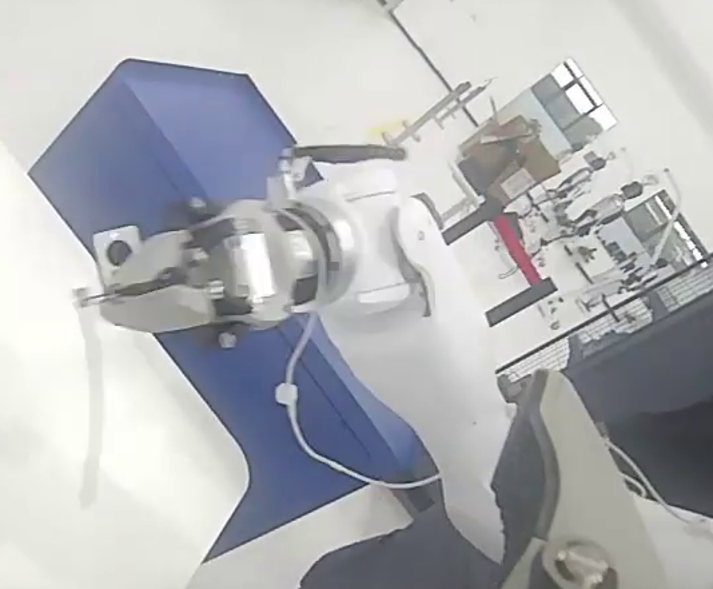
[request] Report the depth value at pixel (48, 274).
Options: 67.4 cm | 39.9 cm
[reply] 67.4 cm
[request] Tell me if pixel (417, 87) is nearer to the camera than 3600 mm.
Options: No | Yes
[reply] No
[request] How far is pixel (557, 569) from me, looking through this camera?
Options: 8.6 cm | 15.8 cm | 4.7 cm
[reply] 8.6 cm
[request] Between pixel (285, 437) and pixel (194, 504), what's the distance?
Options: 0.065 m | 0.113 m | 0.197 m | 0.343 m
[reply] 0.197 m
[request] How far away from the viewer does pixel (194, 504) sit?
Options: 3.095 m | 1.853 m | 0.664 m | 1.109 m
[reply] 0.664 m
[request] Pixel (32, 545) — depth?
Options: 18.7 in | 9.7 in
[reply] 18.7 in
